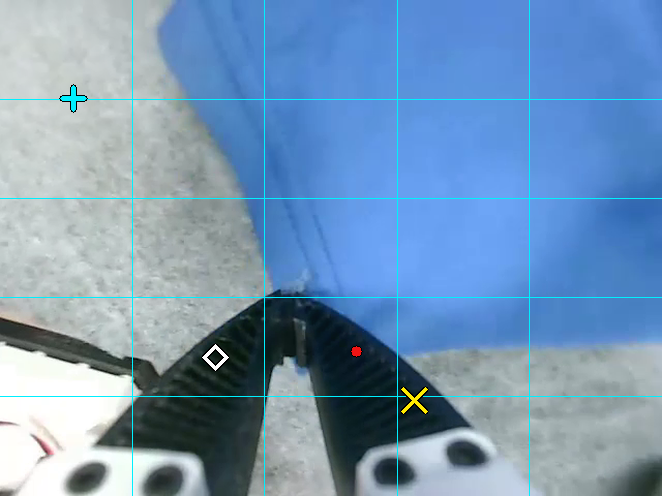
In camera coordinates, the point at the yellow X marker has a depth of 9.2 cm.
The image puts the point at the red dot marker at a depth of 10.7 cm.
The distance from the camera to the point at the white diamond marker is 10.3 cm.
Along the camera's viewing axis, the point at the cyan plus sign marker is 13.2 cm out.
